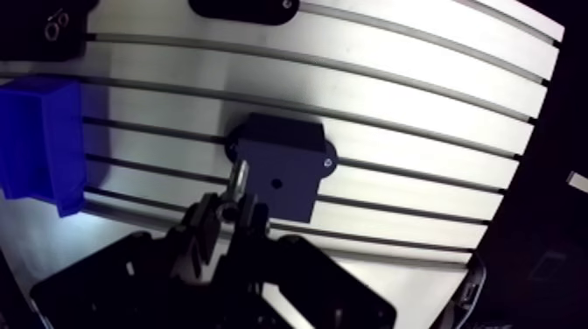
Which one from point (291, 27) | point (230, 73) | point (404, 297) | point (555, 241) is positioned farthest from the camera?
point (555, 241)

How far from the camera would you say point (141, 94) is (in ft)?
1.076

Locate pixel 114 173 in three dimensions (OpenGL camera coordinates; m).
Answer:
(-0.219, 0.000, -0.376)

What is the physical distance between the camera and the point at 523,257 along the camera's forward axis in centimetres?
173.0

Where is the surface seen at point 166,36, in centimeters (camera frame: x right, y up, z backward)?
(-12.6, 14.0, -30.6)

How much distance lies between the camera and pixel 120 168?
0.372m

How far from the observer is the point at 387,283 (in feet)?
1.424

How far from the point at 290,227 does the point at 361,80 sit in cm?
19.3

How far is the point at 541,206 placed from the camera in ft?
5.050

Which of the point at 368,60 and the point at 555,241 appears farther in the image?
the point at 555,241

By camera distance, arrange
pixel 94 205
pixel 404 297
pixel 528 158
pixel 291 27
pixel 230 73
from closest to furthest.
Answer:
pixel 291 27 → pixel 230 73 → pixel 94 205 → pixel 404 297 → pixel 528 158

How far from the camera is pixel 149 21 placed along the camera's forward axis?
0.290 metres

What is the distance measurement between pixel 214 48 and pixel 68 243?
37.3 centimetres

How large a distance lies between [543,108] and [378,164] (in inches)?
58.27

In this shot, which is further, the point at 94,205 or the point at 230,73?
the point at 94,205

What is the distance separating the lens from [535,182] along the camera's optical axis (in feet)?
4.803

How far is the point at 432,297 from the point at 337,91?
1.106 feet

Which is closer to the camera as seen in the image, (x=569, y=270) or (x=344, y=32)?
(x=344, y=32)

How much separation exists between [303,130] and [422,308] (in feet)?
1.130

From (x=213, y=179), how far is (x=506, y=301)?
7.999ft

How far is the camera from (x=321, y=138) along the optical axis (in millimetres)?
303

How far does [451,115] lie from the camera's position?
326 mm

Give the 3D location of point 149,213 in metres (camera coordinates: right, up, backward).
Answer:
(-0.182, -0.051, -0.403)
